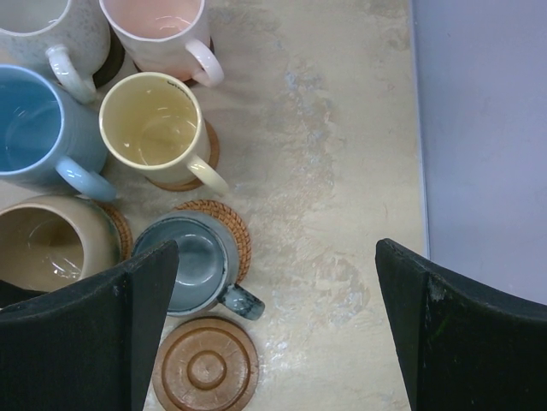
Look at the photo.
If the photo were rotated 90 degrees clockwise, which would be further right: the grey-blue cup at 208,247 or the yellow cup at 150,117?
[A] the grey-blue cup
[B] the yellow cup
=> [B] the yellow cup
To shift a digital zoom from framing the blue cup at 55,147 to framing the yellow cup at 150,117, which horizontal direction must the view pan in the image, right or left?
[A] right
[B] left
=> [A] right
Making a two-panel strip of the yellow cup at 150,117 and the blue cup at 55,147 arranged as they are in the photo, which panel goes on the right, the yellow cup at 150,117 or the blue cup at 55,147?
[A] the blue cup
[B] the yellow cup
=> [B] the yellow cup
